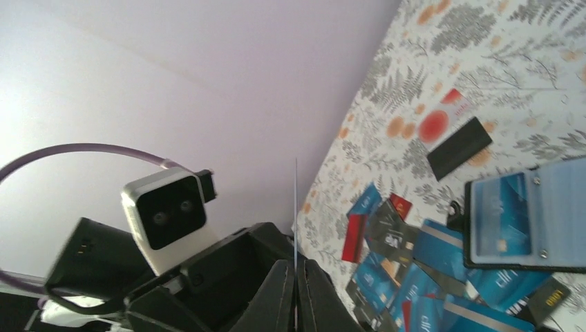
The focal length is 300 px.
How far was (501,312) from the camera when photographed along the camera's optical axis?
0.28m

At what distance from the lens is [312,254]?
2.100 ft

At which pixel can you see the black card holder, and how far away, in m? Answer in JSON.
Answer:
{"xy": [528, 221], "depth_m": 0.282}

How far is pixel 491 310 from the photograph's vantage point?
29.0 cm

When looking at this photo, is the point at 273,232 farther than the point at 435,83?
No

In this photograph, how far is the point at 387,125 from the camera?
0.56 metres

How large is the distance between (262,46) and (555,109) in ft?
1.76

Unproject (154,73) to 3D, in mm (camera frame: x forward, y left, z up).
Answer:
(620, 294, 200)

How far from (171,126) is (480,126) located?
58.8 cm

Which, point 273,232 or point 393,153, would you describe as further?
point 393,153

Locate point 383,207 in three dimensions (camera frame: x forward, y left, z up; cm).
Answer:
(48.6, -14.6, -6.3)

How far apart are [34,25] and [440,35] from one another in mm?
735

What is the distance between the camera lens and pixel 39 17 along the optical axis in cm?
54.0

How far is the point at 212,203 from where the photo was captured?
740 mm

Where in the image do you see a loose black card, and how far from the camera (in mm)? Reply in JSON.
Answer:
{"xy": [459, 146], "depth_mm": 396}

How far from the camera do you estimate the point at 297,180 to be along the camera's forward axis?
0.78 meters

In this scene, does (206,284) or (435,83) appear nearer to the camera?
(206,284)

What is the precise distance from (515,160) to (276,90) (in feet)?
1.65

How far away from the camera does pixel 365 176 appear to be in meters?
0.57
